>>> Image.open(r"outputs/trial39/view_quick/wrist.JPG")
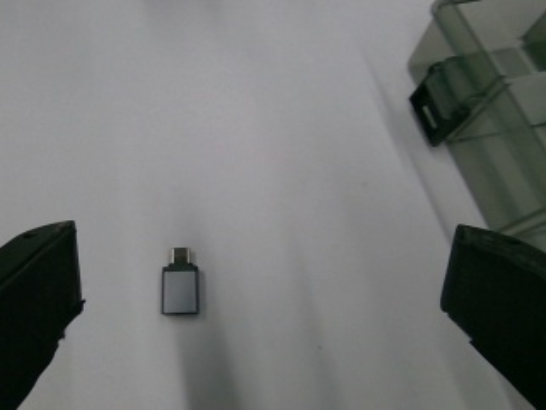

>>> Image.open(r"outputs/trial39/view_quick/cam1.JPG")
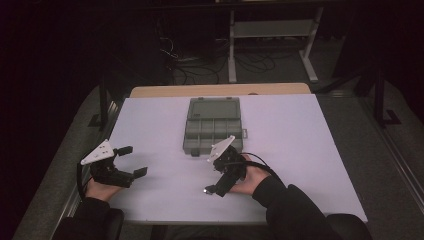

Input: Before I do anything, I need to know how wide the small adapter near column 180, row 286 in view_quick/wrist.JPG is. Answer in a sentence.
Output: From the image, the width of the small adapter near column 180, row 286 in view_quick/wrist.JPG is estimated at 0.014m.
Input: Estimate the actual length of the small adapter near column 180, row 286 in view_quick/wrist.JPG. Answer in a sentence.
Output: Measured along its longest side, the small adapter near column 180, row 286 in view_quick/wrist.JPG is about 0.026m.
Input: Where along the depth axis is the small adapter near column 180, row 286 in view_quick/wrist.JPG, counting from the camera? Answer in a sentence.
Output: The z-distance from the camera to the small adapter near column 180, row 286 in view_quick/wrist.JPG is 0.145m.
